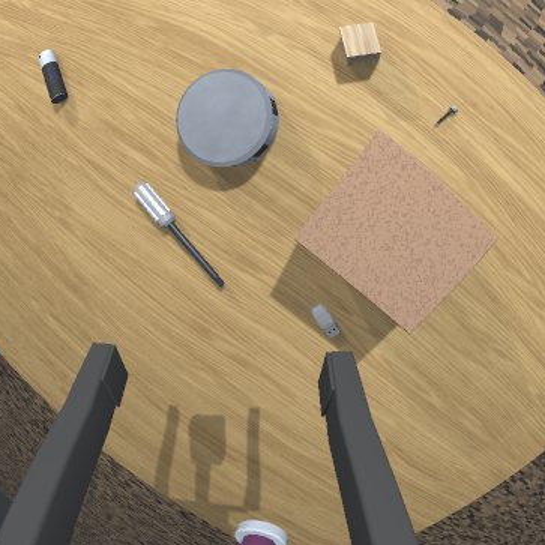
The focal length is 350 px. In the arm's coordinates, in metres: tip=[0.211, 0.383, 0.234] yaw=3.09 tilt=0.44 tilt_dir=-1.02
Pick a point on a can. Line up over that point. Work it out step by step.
Can: at (227, 119)
Where the gripper would land: (305, 234)
Error right in the image ~ -0.063 m
Error up in the image ~ 0.099 m
Image right, in the arm's axes = (cos(yaw), sin(yaw)) = (cos(3.09), sin(3.09)) = (-0.999, 0.052)
Image up, in the arm's axes = (-sin(yaw), cos(yaw)) = (-0.052, -0.999)
Move = error right * image right + error up * image up = -0.063 * (-0.999, 0.052) + 0.099 * (-0.052, -0.999) = (0.058, -0.102) m
Target = tip + move = (0.211, 0.383) + (0.058, -0.102) = (0.269, 0.281) m
Length of the move = sqrt(0.058**2 + (-0.102)**2) = 0.117 m
Lined up before moving (within 0.02 m)? 0.117 >= 0.02, so no
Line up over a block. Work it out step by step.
Block: at (361, 44)
Where the gripper would land: (305, 234)
Error right in the image ~ 0.040 m
Error up in the image ~ 0.166 m
Image right, in the arm's axes = (cos(yaw), sin(yaw)) = (cos(3.09), sin(3.09)) = (-0.999, 0.052)
Image up, in the arm's axes = (-sin(yaw), cos(yaw)) = (-0.052, -0.999)
Move = error right * image right + error up * image up = 0.040 * (-0.999, 0.052) + 0.166 * (-0.052, -0.999) = (-0.049, -0.164) m
Target = tip + move = (0.211, 0.383) + (-0.049, -0.164) = (0.162, 0.219) m
Length of the move = sqrt((-0.049)**2 + (-0.164)**2) = 0.171 m
Lined up before moving (within 0.02 m)? 0.171 >= 0.02, so no
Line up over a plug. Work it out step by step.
Plug: at (325, 320)
Where the gripper would land: (305, 234)
Error right in the image ~ 0.026 m
Error up in the image ~ -0.077 m
Image right, in the arm's axes = (cos(yaw), sin(yaw)) = (cos(3.09), sin(3.09)) = (-0.999, 0.052)
Image up, in the arm's axes = (-sin(yaw), cos(yaw)) = (-0.052, -0.999)
Move = error right * image right + error up * image up = 0.026 * (-0.999, 0.052) + (-0.077) * (-0.052, -0.999) = (-0.022, 0.078) m
Target = tip + move = (0.211, 0.383) + (-0.022, 0.078) = (0.189, 0.461) m
Length of the move = sqrt((-0.022)**2 + 0.078**2) = 0.081 m
Lined up before moving (within 0.02 m)? 0.081 >= 0.02, so no
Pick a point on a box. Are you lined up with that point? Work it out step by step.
Box: at (397, 233)
Where the gripper would land: (305, 234)
Error right in the image ~ 0.068 m
Error up in the image ~ 0.028 m
Image right, in the arm's axes = (cos(yaw), sin(yaw)) = (cos(3.09), sin(3.09)) = (-0.999, 0.052)
Image up, in the arm's axes = (-sin(yaw), cos(yaw)) = (-0.052, -0.999)
Move = error right * image right + error up * image up = 0.068 * (-0.999, 0.052) + 0.028 * (-0.052, -0.999) = (-0.069, -0.024) m
Target = tip + move = (0.211, 0.383) + (-0.069, -0.024) = (0.142, 0.359) m
Length of the move = sqrt((-0.069)**2 + (-0.024)**2) = 0.073 m
Lined up (within 0.02 m)? 0.073 >= 0.02, so no
